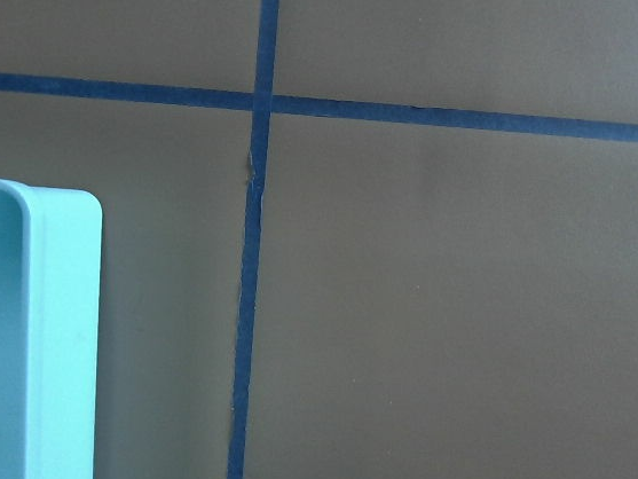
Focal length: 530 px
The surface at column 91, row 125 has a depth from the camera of 300 mm.
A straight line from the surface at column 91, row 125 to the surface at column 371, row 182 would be 166 mm long.
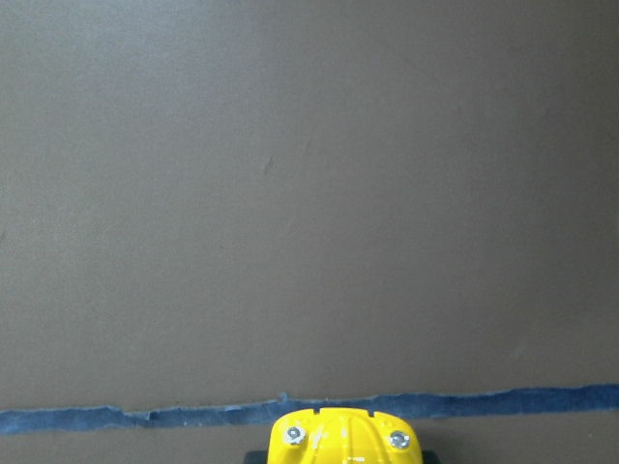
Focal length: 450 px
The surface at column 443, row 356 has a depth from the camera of 186 mm.
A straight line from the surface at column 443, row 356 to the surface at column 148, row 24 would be 217 mm long.
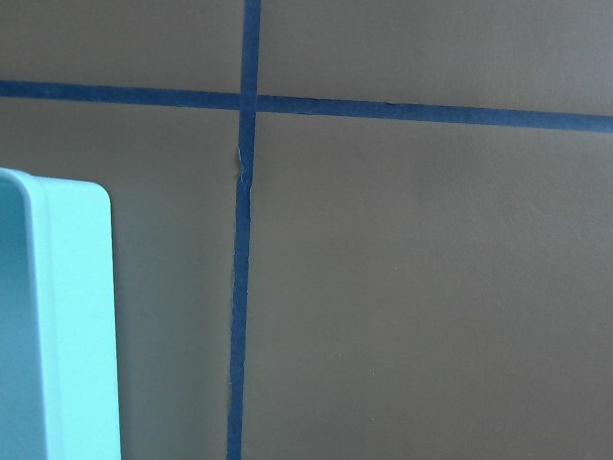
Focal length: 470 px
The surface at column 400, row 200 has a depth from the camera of 301 mm.
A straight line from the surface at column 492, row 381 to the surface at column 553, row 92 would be 195 mm long.
